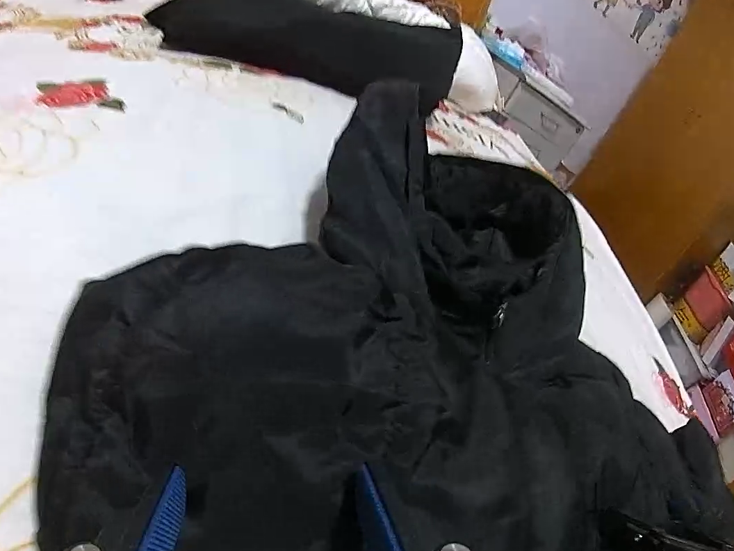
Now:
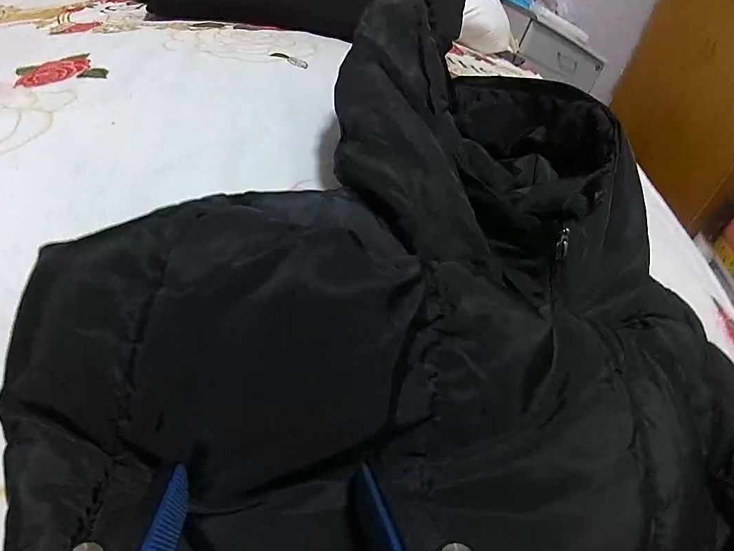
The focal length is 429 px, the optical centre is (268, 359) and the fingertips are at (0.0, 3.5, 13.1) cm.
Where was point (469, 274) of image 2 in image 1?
[419, 336]
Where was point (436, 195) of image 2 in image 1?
[398, 271]
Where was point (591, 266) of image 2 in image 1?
[524, 333]
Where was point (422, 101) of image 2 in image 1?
[399, 186]
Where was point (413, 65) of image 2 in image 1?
[397, 152]
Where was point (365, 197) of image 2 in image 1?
[340, 262]
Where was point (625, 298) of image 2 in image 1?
[552, 360]
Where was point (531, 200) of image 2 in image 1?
[477, 280]
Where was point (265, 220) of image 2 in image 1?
[258, 269]
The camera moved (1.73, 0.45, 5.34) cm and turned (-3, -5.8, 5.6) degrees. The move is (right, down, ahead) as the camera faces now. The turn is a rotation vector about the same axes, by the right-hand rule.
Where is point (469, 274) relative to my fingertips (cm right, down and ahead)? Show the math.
Match in image 1: (419, 336)
Lens distortion: too large to triangulate
Depth by eye: about 14.6 cm
Right of the camera: about 7.5 cm
Down from the camera: about -3.2 cm
Offset = (right, down, depth) - fingertips = (7.5, -3.2, 14.6) - (0.0, 3.5, 13.1) = (7.5, -6.7, 1.5) cm
If I closed now, would that point be between the fingertips? no
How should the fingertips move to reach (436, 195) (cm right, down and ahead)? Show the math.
Match in image 1: (398, 271)
Lens distortion: too large to triangulate
Depth by eye: about 18.9 cm
Right of the camera: about 8.3 cm
Down from the camera: about -8.1 cm
Offset = (right, down, depth) - fingertips = (8.3, -8.1, 18.9) - (0.0, 3.5, 13.1) = (8.3, -11.6, 5.8) cm
If I closed now, would that point be between the fingertips? no
